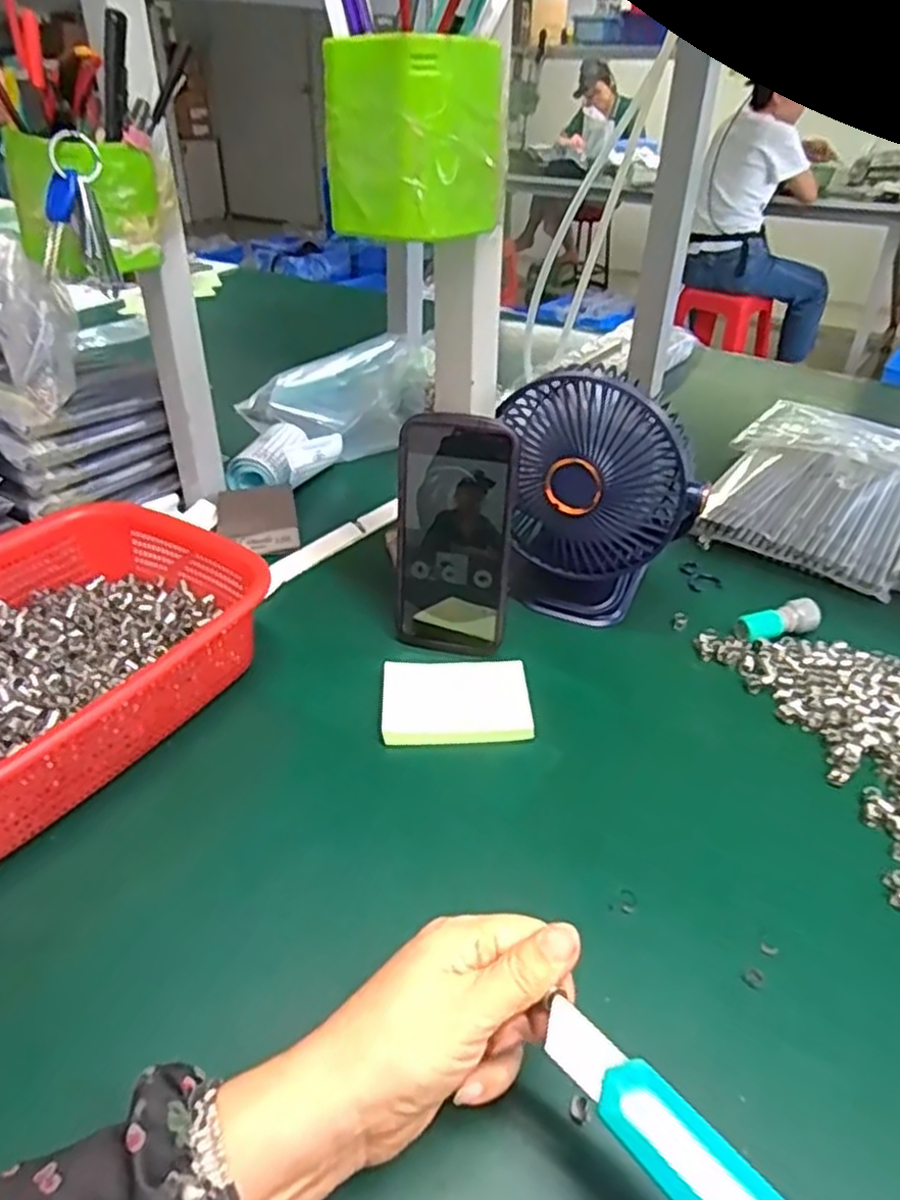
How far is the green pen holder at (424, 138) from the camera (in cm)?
36.9
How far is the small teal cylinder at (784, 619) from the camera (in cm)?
55.9
